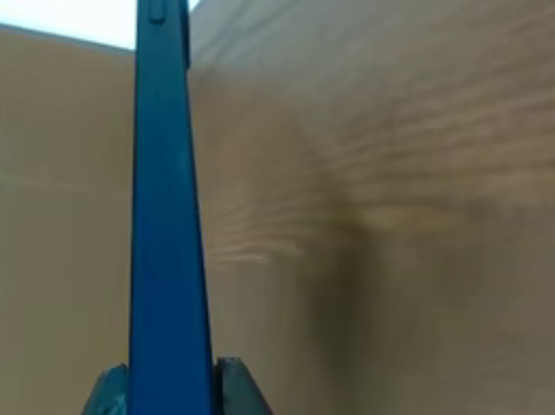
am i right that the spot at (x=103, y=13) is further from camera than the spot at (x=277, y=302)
yes
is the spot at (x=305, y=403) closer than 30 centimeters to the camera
no
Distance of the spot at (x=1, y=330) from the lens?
85.2 centimeters
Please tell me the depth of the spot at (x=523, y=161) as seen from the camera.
33.1 centimeters
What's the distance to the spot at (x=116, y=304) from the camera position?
93.7 centimeters
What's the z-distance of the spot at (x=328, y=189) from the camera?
49.0 centimeters
